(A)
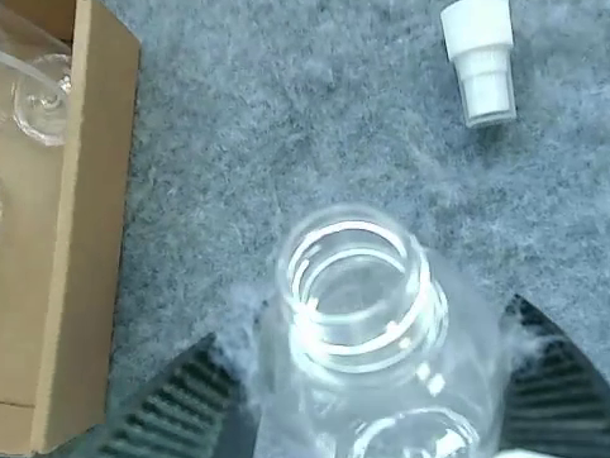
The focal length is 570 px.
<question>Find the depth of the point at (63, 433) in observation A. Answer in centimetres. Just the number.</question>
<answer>19.7</answer>
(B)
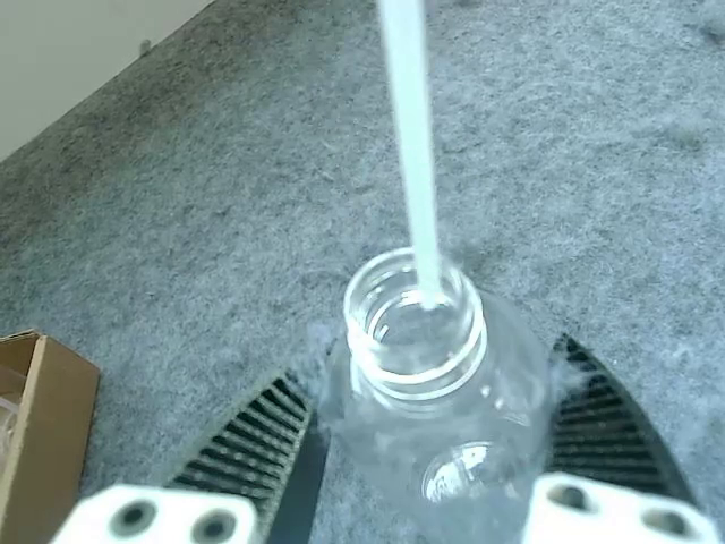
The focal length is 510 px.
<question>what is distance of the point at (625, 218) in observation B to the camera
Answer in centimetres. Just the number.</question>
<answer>24.4</answer>
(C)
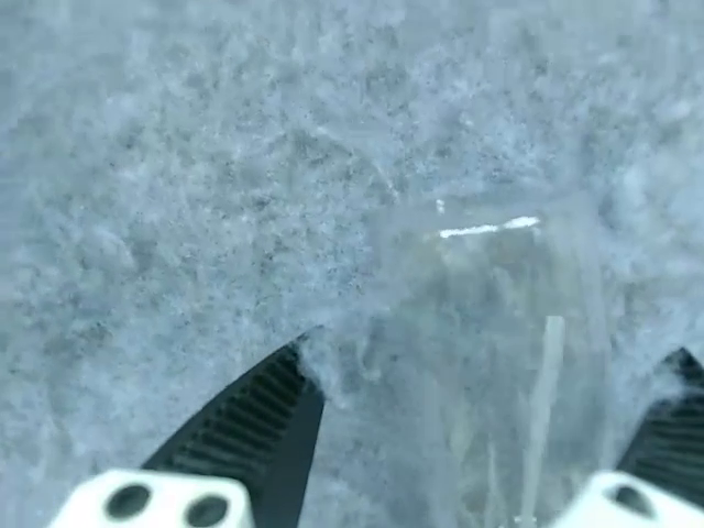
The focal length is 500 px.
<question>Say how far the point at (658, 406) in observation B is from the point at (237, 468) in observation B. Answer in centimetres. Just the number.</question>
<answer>17.3</answer>
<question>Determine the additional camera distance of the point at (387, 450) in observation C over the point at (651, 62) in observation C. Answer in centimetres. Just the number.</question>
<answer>2.3</answer>
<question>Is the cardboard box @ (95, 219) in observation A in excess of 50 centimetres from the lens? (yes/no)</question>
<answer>No</answer>
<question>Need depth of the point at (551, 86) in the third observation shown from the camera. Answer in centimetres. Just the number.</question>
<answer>11.4</answer>
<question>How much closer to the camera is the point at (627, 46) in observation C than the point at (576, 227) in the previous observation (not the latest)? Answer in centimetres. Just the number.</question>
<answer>13.6</answer>
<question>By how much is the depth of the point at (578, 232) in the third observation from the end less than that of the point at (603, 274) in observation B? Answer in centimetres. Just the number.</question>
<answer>3.3</answer>
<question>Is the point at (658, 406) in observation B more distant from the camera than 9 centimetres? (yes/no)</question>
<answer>Yes</answer>
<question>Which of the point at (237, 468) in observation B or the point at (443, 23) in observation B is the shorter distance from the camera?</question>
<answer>point at (237, 468) in observation B</answer>
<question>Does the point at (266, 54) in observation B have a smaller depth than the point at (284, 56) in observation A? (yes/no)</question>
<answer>No</answer>
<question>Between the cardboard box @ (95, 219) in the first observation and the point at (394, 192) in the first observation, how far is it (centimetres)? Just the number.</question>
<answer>10.8</answer>
